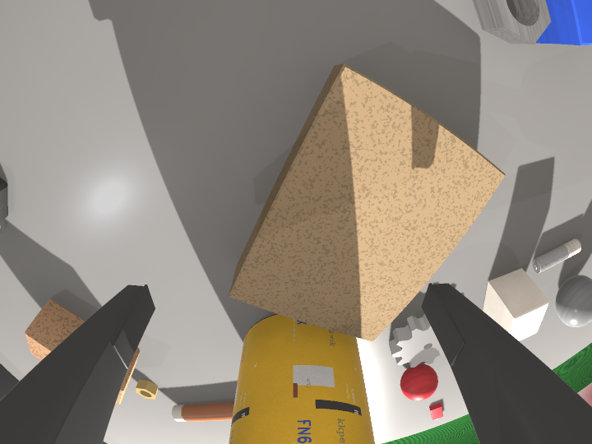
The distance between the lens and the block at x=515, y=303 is 13.7 centimeters.
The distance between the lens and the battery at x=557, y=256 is 14.3 centimeters.
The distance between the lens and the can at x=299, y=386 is 11.9 centimeters.
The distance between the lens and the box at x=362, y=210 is 10.8 centimeters.
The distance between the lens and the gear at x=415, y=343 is 17.0 centimeters.
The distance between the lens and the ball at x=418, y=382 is 17.8 centimeters.
